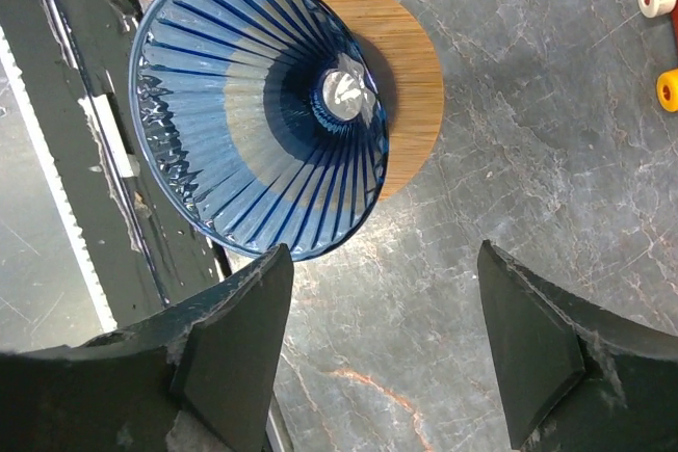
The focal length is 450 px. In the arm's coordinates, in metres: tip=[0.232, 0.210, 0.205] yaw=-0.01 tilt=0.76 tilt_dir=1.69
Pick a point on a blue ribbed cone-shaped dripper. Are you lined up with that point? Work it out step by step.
Blue ribbed cone-shaped dripper: pixel (258, 113)
Going straight down, the gripper lands at: (419, 191)
Offset right in the picture ≈ -0.059 m
Offset up in the picture ≈ 0.048 m
Picture right, in the arm's axes = (cos(yaw), sin(yaw)) = (cos(-0.01), sin(-0.01)) = (1.000, -0.010)
Picture up, in the arm's axes = (-sin(yaw), cos(yaw)) = (0.010, 1.000)
Move = offset right × picture right + offset up × picture up = -0.059 × (1.000, -0.010) + 0.048 × (0.010, 1.000) = (-0.059, 0.049) m
Goal = tip + move = (0.232, 0.210) + (-0.059, 0.049) = (0.173, 0.259) m
Length of the move = √((-0.059)² + 0.049²) = 0.077 m
Lined up (within 0.02 m)? 0.077 ≥ 0.02, so no
